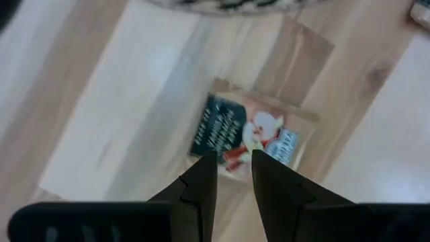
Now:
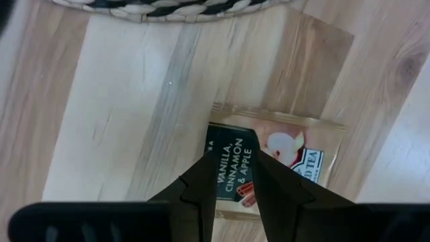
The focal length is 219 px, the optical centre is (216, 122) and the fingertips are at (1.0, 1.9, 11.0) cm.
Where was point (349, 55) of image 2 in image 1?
[329, 60]
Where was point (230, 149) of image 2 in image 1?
[222, 118]
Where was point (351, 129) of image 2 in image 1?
[324, 120]
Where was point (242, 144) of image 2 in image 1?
[233, 117]
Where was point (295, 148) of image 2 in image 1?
[275, 127]
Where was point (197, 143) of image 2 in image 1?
[197, 110]
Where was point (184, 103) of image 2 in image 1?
[192, 75]
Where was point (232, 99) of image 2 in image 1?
[230, 78]
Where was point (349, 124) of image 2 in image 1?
[323, 115]
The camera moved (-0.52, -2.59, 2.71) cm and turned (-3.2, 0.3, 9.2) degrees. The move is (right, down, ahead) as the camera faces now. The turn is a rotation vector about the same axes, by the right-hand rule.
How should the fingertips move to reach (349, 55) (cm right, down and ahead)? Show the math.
Match in image 1: (329, 60)
Lens distortion: small
Without the rotation = (329, 60) rotated by (3.2, -0.3, -9.2) degrees = (317, 29)
Parallax in x = 317 - 349 = -32 px
Pixels from centre = 317 - 216 = 101 px
Depth = (focal length * move right - pixels from centre * move ahead) / parallax = (219 * (-0.52) - 101 * 2.71) / (-32) = (-113.88 - 273.71) / (-32) = -387.59 / (-32) = 12.1 cm
Right of the camera ≈ 7.5 cm
Down from the camera ≈ -3.8 cm
From the fingertips = (right, down, depth) - fingertips = (7.5, -3.8, 12.1) - (1.0, 1.9, 11.0) = (6.5, -5.7, 1.1) cm
Would closing now pinch that exact spot? no
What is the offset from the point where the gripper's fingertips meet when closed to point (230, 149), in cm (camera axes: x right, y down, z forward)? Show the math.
Match in image 1: (222, 118)
Lens distortion: small
Without the rotation = (222, 118) rotated by (3.2, -0.3, -9.2) degrees = (219, 105)
Parallax in y = 105 - 149 = -44 px
Pixels from centre = 105 - 122 = -17 px
Depth = (focal length * move down - pixels from centre * move ahead) / parallax = (219 * (-2.59) - (-17) * 2.71) / (-44) = (-567.21 - (-46.07)) / (-44) = -521.14 / (-44) = 11.8 cm
Right of the camera = (x - centre x) * depth / focal length = (230 - 216) * 11.8 / 219 = 0.8 cm
Down from the camera = (y - centre y) * depth / focal length = (149 - 122) * 11.8 / 219 = 1.5 cm
From the fingertips = (right, down, depth) - fingertips = (0.8, 1.5, 11.8) - (1.0, 1.9, 11.0) = (-0.2, -0.4, 0.8) cm
Would closing now pinch that exact spot? maybe
